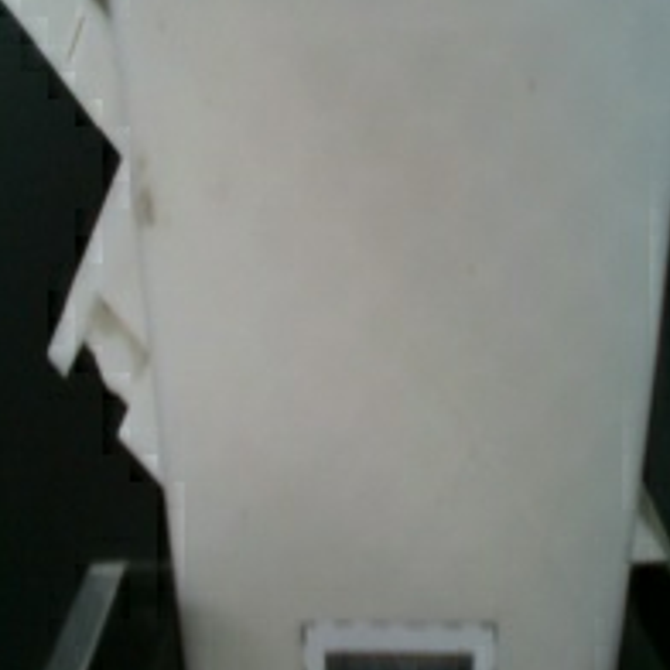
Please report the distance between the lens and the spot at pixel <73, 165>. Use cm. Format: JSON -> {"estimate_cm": 22.8}
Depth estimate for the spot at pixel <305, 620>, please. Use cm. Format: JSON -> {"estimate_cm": 7.2}
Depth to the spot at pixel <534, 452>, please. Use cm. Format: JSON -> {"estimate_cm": 6.4}
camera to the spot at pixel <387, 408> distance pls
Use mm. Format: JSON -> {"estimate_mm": 64}
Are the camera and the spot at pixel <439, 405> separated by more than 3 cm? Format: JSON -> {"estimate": true}
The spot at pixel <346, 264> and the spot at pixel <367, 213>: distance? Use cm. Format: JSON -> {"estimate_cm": 0.4}
